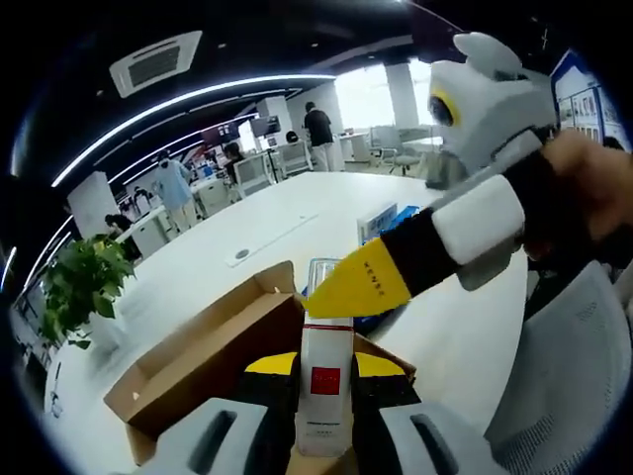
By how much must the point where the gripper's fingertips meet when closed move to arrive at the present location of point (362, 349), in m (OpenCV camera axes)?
(0.035, 0.030, 0.047)

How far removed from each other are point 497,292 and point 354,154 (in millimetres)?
4726

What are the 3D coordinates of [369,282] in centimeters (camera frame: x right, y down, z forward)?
(1.7, 0.9, 8.0)

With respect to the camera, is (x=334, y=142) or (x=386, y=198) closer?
(x=386, y=198)

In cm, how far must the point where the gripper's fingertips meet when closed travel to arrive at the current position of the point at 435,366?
17.4

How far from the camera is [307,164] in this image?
3106 millimetres

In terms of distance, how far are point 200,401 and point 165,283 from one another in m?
0.492

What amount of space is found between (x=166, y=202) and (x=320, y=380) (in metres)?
2.838

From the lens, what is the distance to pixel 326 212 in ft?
2.052

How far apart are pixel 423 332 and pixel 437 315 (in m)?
0.036

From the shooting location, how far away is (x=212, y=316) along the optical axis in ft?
1.009

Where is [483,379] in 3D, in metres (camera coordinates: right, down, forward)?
(0.186, 0.143, 0.163)

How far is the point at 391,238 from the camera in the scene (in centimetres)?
7.5

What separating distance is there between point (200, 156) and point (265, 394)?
679.0cm

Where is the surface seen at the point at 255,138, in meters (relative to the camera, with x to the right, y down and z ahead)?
(-1.184, -2.023, 2.933)

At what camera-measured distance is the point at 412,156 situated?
2.479m

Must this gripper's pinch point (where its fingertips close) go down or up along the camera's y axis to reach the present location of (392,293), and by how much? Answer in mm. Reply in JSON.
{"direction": "up", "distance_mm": 37}

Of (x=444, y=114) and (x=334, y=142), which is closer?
(x=444, y=114)

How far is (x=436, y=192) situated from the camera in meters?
0.611

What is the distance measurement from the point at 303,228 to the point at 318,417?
51.2 cm

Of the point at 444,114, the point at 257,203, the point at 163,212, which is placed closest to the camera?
the point at 444,114

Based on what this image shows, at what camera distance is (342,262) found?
0.085m

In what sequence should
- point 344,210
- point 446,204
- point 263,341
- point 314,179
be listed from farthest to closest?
point 314,179, point 344,210, point 263,341, point 446,204

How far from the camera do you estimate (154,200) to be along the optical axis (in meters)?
3.543

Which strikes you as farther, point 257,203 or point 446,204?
point 257,203

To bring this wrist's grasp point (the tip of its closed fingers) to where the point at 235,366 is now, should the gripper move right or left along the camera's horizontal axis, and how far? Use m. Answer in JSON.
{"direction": "left", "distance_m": 0.097}

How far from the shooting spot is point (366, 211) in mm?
578
